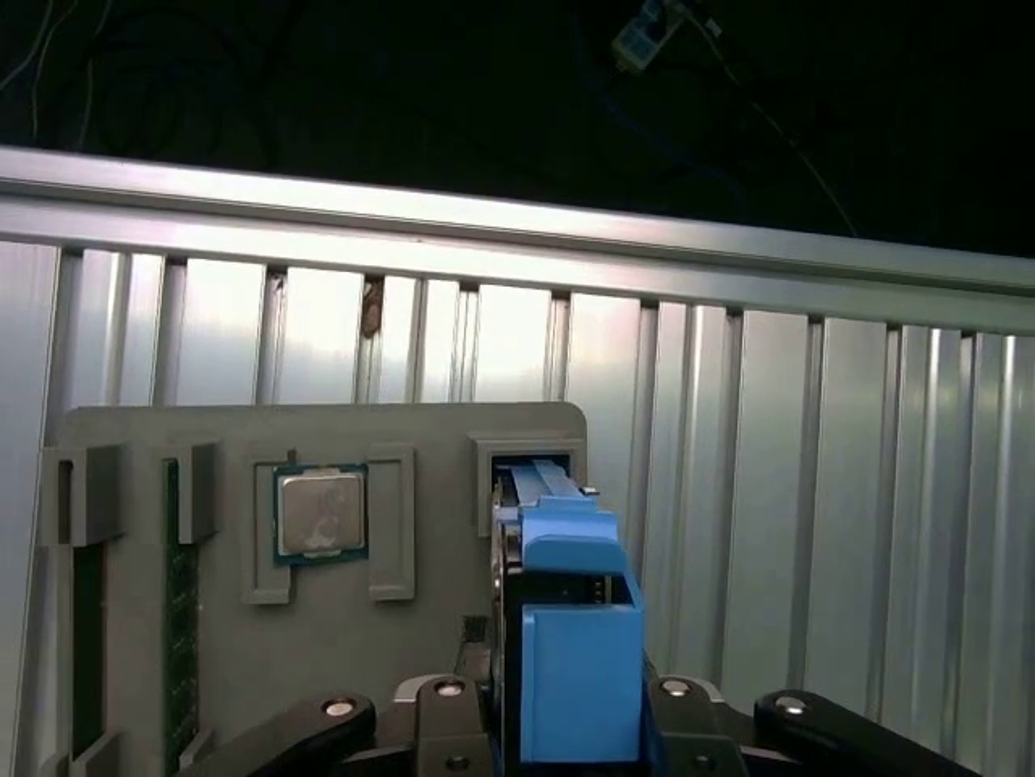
Ignoring the half of the frame that the square silver processor chip at (321,510) is in, which half remains to look at, right or left?
Right.
If the image were cropped to keep only x < width / 2, would the square silver processor chip at (321,510) be cut out?
No.
